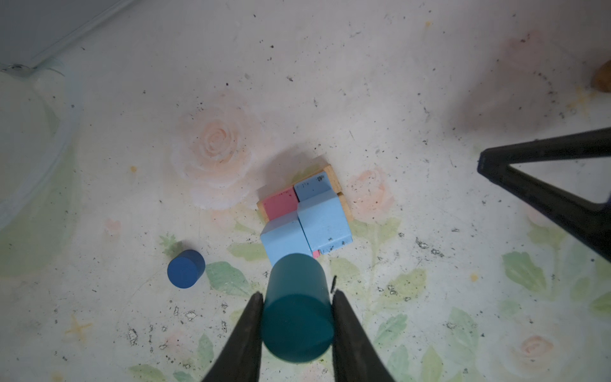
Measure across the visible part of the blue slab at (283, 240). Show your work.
Physical span ≈ 2.9 cm
Endpoints: (265, 248), (304, 233)
Apparent span = √((304 - 265)² + (248 - 233)²) = 42 px
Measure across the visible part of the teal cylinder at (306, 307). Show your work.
Physical span ≈ 2.7 cm
Endpoints: (263, 310), (331, 306)
Apparent span = √((331 - 263)² + (310 - 306)²) = 68 px
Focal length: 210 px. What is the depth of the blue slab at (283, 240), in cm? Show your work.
Distance = focal length × physical span / apparent span = 210 × 2.9 / 42 = 14.5 cm
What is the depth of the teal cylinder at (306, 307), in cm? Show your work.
Distance = focal length × physical span / apparent span = 210 × 2.7 / 68 = 8.3 cm
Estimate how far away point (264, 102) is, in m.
0.198
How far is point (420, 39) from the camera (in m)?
0.188
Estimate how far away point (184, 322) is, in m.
0.226
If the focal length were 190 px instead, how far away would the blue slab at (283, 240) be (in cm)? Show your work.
Distance = focal length × physical span / apparent span = 190 × 2.9 / 42 = 13.1 cm
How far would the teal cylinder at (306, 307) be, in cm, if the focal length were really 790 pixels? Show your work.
Distance = focal length × physical span / apparent span = 790 × 2.7 / 68 = 31.4 cm
